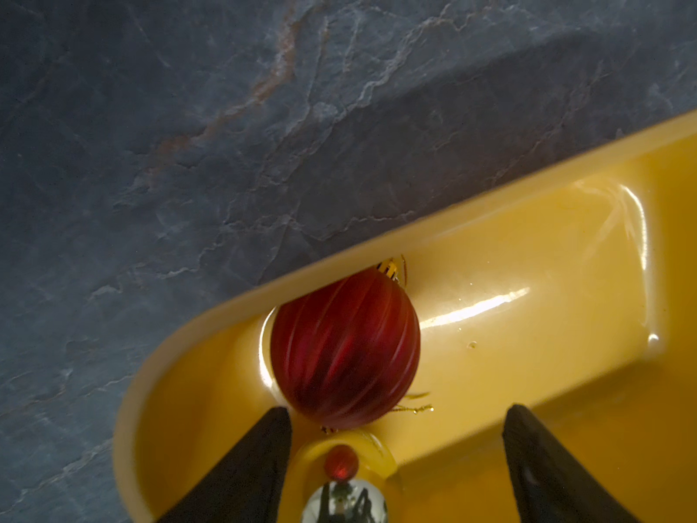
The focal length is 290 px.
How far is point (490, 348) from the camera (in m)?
0.163
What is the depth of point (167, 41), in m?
0.113
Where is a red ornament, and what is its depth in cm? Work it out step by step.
Pixel: (341, 458)
Endpoints: (325, 458), (358, 468)
Size in the image = √((358 - 325)² + (468 - 458)²) = 34 px
Physical size ≈ 1.4 cm
Distance = focal length · physical size / size in the image = 290 · 1.4 / 34 = 11.9 cm
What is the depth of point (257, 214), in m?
0.132
